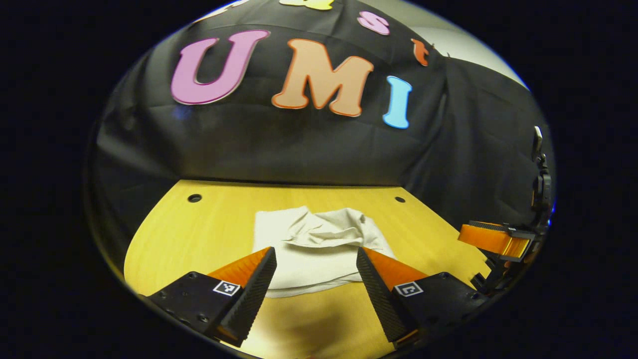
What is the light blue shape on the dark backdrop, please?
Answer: A letter I
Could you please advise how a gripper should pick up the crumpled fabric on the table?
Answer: Pinch a raised fold gently
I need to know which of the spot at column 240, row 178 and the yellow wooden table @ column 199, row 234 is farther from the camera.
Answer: The spot at column 240, row 178 is deeper.
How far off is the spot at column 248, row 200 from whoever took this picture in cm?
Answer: Approximately 52.0 cm.
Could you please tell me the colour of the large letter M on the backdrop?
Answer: The letter M is orange-brown.
